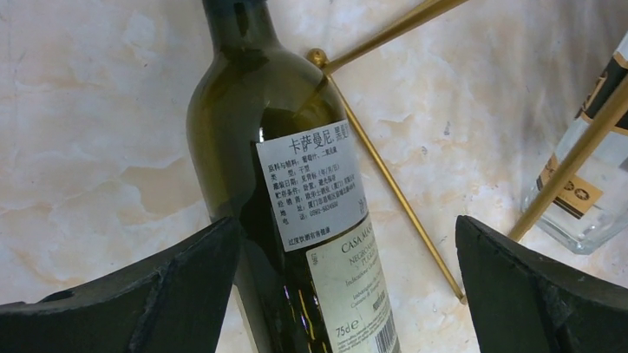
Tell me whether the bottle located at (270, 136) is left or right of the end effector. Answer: left
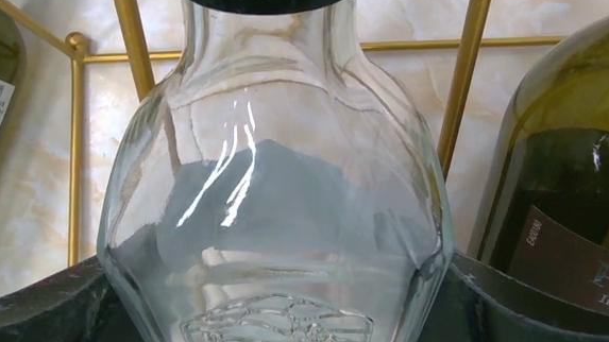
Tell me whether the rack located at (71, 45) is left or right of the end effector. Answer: left
